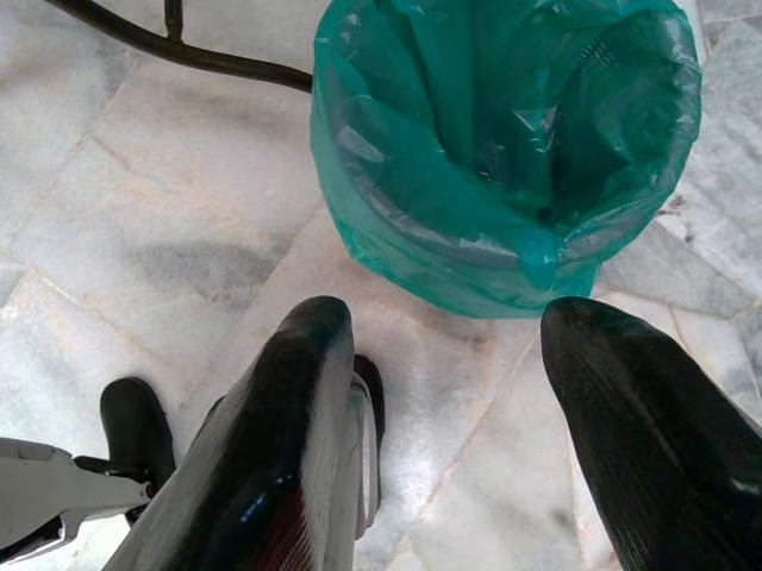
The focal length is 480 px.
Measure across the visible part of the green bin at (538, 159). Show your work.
Real size ≈ 28.1 cm
Edges: (314, 159), (686, 159)
Size in pixels = 686 - 314 = 372 px
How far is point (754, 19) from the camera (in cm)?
66.2
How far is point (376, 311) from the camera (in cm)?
61.7
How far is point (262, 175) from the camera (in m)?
0.64
